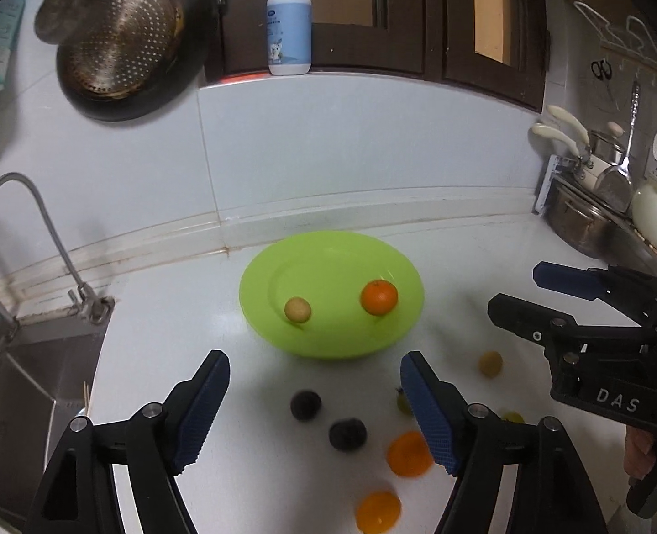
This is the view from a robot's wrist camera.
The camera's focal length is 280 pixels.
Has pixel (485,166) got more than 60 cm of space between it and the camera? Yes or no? No.
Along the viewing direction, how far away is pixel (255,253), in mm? Its depth is about 408 mm.
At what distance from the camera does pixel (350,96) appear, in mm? 337 mm or so.
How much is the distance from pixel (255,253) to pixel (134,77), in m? Close to 0.303 m.
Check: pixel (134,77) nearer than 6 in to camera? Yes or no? No.
